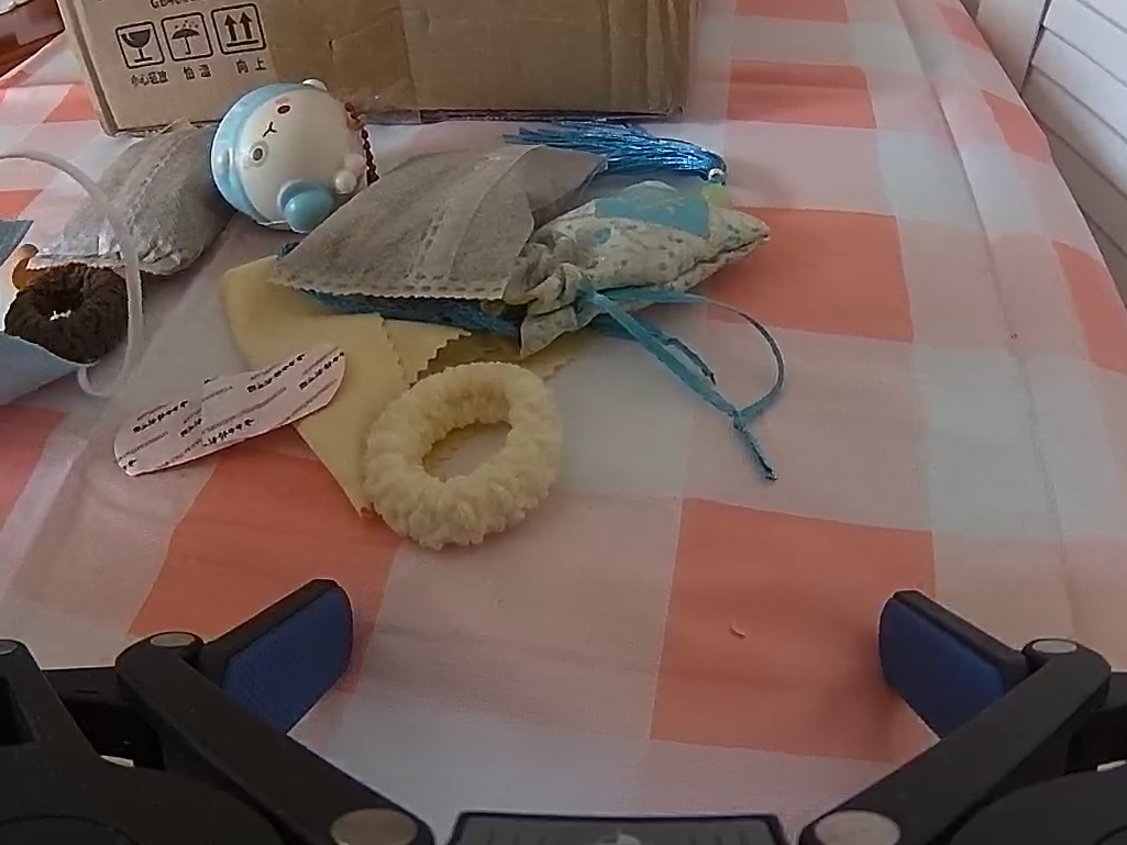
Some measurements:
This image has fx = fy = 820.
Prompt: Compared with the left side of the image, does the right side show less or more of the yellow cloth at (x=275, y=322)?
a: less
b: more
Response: a

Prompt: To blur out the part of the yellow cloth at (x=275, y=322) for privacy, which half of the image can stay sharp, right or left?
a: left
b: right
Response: b

